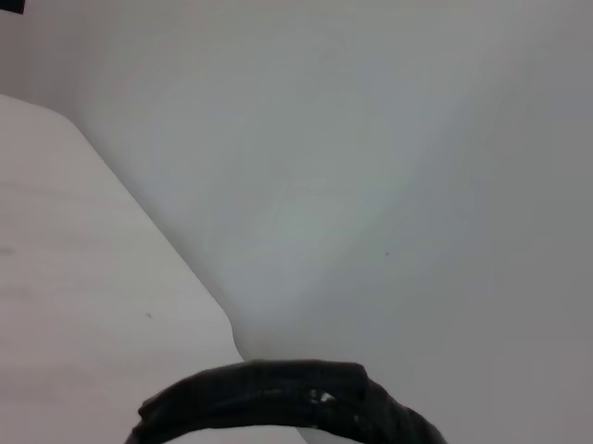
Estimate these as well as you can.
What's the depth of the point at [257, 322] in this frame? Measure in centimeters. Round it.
54 cm

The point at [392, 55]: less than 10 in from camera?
nope

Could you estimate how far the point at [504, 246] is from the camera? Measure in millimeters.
413 mm

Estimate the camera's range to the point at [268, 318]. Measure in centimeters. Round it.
53 cm

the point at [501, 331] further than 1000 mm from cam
nope

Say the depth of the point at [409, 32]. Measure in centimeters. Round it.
46 cm

